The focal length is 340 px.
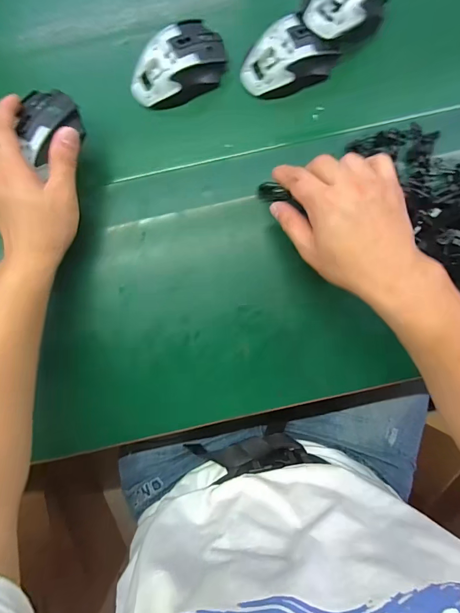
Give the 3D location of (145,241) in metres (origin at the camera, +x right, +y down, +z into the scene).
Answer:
(-0.100, -0.076, 0.405)

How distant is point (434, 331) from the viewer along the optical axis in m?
0.284

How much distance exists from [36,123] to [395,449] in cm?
60.3

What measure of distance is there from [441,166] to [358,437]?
378 millimetres

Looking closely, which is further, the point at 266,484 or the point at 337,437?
the point at 337,437

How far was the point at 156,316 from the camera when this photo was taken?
0.405 meters

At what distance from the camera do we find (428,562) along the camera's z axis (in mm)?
245

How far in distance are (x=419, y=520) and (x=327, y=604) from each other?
0.381ft

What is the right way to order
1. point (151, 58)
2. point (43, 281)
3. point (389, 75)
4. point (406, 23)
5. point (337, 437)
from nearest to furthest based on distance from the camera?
point (43, 281) → point (151, 58) → point (337, 437) → point (406, 23) → point (389, 75)

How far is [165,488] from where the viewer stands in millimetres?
480

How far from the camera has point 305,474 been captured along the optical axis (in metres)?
0.376

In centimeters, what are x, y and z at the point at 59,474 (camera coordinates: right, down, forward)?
(-45.8, 45.2, 92.4)

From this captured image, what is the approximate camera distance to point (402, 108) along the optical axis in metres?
1.144

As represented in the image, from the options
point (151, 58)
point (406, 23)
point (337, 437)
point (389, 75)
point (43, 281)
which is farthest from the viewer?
point (389, 75)

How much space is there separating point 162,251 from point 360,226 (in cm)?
22.1

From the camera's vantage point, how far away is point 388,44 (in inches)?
43.16

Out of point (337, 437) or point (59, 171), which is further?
point (337, 437)

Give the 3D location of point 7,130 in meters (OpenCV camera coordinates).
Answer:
(-0.207, -0.163, 0.320)

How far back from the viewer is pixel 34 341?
0.338 meters

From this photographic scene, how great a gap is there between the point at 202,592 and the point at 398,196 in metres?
0.341

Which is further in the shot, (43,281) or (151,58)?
(151,58)

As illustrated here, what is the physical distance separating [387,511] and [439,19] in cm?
129.1

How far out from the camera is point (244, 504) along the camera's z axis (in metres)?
0.343
